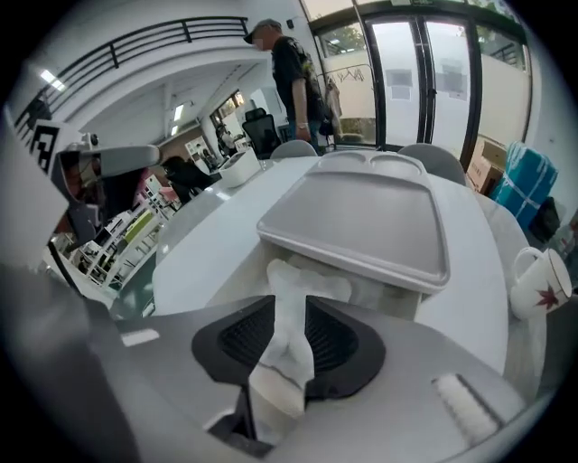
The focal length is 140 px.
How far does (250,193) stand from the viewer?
0.422 m

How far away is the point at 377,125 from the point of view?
175.4cm

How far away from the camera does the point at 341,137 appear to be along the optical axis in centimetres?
242.0

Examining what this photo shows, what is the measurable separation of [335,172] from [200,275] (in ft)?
1.027

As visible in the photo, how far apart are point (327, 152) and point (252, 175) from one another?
8.565 ft

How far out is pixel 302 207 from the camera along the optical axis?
0.164 m

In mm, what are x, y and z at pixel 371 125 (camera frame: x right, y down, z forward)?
(1446, -1848, 1842)

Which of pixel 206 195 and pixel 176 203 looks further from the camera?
pixel 176 203

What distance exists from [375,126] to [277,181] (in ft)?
8.670

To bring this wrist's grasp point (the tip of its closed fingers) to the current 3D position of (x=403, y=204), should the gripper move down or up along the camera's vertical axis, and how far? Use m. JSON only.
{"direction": "up", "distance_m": 0.081}

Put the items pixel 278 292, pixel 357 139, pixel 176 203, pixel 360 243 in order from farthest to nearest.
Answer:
pixel 176 203 > pixel 357 139 > pixel 278 292 > pixel 360 243

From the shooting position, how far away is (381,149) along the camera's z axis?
78.78 inches

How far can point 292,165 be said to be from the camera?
509 mm

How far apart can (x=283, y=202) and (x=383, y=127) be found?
9.266ft

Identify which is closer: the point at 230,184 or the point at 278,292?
the point at 278,292

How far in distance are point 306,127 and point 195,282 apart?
1.008 metres

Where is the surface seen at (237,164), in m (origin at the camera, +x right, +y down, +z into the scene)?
(-0.202, -0.248, 0.468)

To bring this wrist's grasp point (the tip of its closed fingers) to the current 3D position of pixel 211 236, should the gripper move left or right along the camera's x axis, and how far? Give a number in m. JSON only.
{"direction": "left", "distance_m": 0.190}

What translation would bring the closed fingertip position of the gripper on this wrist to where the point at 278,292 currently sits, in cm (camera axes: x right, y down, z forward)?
(-0.6, 1.7, 3.6)

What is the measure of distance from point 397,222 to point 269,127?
8.046 feet

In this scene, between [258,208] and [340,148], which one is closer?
[258,208]

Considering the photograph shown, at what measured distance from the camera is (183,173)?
1240 millimetres

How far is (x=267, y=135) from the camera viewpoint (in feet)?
6.316

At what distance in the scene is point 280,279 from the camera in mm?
146

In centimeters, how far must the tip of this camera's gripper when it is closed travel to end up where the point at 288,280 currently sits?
3.9

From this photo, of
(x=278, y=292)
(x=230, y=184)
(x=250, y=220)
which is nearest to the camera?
(x=278, y=292)

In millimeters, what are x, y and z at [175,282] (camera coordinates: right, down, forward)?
(-251, 117, 234)
